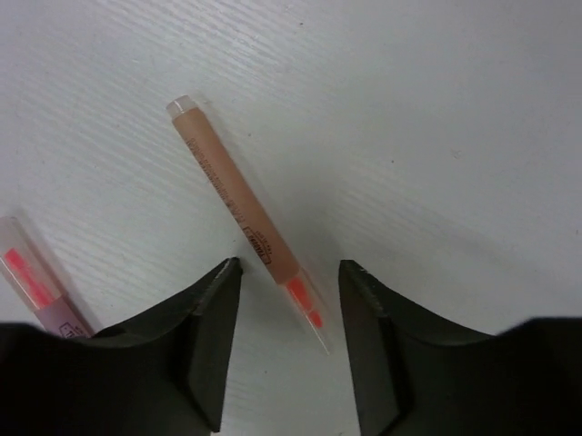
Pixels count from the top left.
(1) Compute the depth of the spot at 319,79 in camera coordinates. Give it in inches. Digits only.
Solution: 5.3
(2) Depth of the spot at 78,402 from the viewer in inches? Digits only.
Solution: 1.7
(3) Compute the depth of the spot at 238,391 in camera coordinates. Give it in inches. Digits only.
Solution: 6.4
